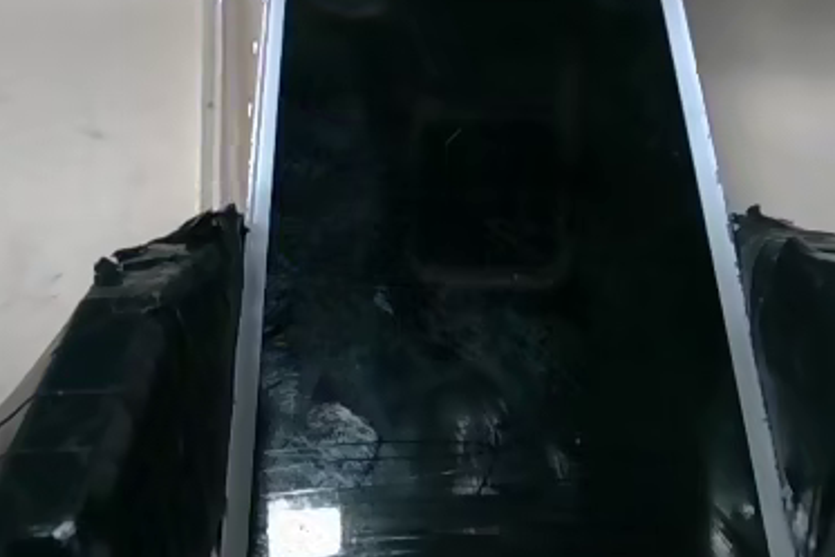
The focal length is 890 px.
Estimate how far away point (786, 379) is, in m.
0.085
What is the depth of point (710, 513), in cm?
8.3
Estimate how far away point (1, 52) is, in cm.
12.8
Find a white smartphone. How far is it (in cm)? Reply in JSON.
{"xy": [477, 318], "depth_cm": 9.4}
